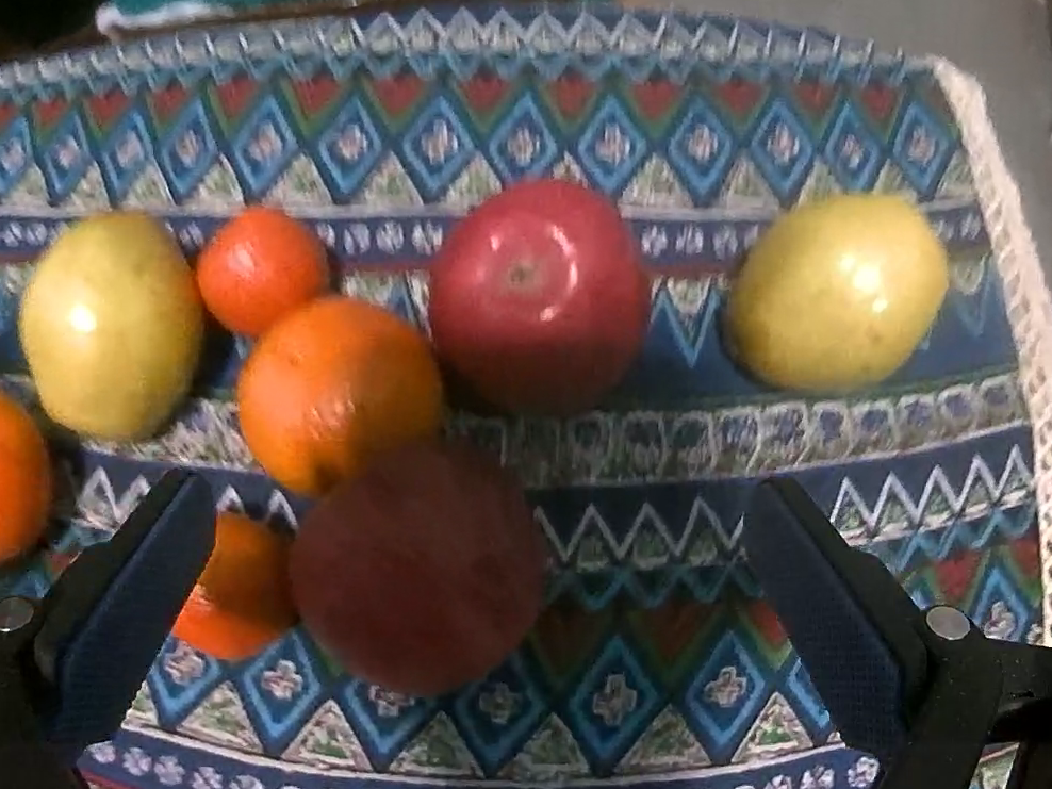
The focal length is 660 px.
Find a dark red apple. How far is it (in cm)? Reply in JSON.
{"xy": [542, 289], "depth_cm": 18.3}
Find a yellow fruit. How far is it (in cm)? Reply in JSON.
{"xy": [837, 294], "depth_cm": 17.6}
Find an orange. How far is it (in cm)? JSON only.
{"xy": [341, 384], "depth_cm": 17.8}
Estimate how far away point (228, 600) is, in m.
0.162
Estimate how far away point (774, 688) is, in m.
0.172
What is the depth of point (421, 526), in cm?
14.5
